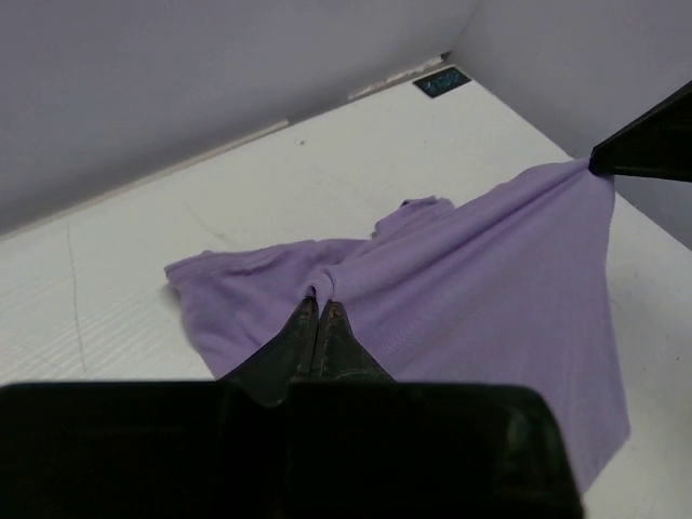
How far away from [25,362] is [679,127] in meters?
0.353

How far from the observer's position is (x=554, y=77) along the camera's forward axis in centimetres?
56.3

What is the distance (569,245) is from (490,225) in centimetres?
5.2

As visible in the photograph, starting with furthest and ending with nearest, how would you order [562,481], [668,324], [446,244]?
[668,324]
[446,244]
[562,481]

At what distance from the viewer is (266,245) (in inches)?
12.18

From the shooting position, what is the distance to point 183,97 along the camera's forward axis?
29.8cm

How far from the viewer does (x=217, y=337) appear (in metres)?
0.255

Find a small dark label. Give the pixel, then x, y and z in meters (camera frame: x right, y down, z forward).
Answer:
[442,81], at (0.135, -0.234, 0.544)

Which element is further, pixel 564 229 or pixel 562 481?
pixel 564 229

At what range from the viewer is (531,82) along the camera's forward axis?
58.5 centimetres

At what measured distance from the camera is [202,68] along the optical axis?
0.292 meters

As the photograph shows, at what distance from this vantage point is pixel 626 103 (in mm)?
528

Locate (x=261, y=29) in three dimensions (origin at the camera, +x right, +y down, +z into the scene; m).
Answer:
(-0.056, -0.170, 0.307)

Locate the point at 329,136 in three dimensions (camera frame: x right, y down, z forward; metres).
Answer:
(-0.008, -0.121, 0.405)

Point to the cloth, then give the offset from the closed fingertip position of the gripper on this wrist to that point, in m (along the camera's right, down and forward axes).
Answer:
(486, 291), offset (0.072, -0.004, 0.041)

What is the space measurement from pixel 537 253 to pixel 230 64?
247 mm

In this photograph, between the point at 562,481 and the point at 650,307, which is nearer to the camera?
the point at 562,481

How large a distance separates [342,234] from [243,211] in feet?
0.257

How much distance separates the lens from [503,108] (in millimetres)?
557
